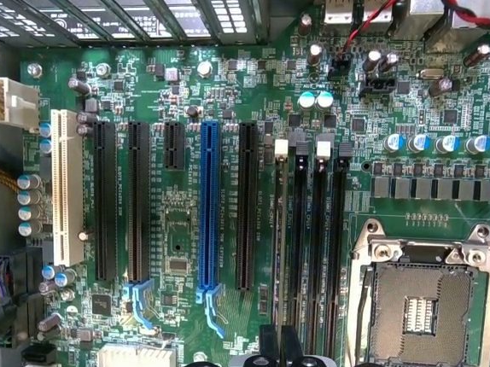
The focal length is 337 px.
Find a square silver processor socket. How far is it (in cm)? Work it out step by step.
Location: (423, 307)
Edges: (417, 366), (423, 265)
Apparent span = √((423 - 417)² + (366 - 265)²) = 101 px
Actual span ≈ 5.7 cm
Depth = focal length × actual span / apparent span = 337 × 5.7 / 101 = 19.0 cm
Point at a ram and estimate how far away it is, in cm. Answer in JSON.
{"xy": [280, 239], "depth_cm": 18.5}
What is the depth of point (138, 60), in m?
0.188
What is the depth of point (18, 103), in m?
0.176
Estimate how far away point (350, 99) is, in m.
0.177
